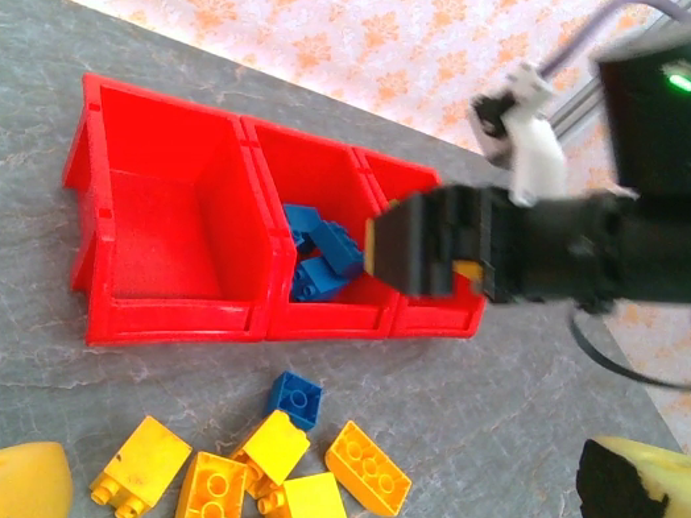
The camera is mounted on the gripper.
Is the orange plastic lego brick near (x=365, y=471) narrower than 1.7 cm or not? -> no
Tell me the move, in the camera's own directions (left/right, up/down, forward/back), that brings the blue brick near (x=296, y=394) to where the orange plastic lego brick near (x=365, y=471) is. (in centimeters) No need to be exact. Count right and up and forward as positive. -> (5, -5, -1)
